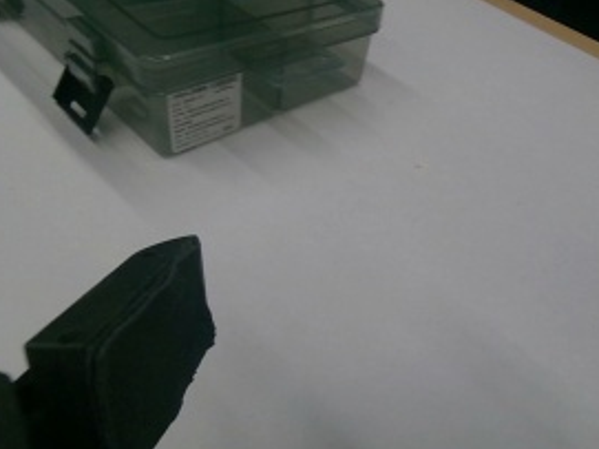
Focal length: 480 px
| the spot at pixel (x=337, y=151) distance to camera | 23.0cm |
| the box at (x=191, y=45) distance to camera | 18.9cm |
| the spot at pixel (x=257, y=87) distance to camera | 22.0cm |
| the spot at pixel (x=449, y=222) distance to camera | 20.4cm |
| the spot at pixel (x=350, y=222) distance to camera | 19.8cm |
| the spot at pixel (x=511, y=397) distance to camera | 15.1cm |
